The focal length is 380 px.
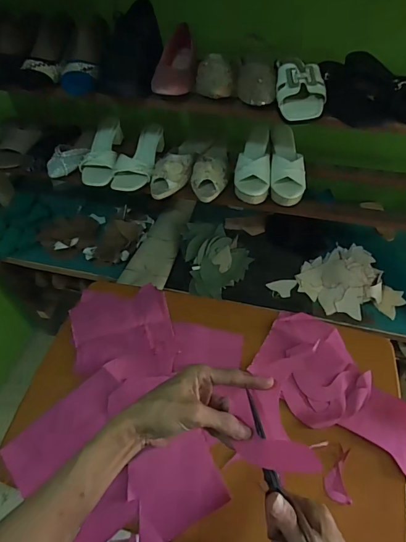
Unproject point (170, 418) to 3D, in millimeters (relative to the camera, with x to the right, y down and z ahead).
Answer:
(-33, 151, 388)

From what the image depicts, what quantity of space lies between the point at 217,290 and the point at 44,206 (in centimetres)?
68.7

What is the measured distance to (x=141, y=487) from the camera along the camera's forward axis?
0.669m

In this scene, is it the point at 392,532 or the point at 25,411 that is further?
the point at 25,411

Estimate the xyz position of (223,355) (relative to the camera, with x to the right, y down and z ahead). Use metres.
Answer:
(0.045, 0.183, 0.818)

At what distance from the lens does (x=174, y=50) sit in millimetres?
822

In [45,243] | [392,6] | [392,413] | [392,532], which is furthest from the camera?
[45,243]

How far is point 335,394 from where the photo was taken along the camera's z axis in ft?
2.518

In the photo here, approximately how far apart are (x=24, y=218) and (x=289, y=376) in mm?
968

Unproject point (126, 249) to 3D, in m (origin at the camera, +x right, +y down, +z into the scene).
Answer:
(-0.226, -0.065, 1.124)

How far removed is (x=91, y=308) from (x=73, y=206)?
0.527 meters

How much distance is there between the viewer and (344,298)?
39.23 inches

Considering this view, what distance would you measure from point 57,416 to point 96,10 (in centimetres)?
88.8

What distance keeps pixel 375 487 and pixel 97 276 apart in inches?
32.93

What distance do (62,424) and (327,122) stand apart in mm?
764

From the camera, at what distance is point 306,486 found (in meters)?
0.674

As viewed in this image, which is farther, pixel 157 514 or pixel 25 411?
pixel 25 411

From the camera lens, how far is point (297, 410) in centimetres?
74.6

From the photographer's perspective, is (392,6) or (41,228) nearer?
(392,6)

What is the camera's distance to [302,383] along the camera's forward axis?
2.558 ft

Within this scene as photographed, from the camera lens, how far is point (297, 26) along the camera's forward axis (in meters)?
0.946

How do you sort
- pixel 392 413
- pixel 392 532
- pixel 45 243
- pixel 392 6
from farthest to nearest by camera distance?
1. pixel 45 243
2. pixel 392 6
3. pixel 392 413
4. pixel 392 532

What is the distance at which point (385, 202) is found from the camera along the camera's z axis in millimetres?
1217
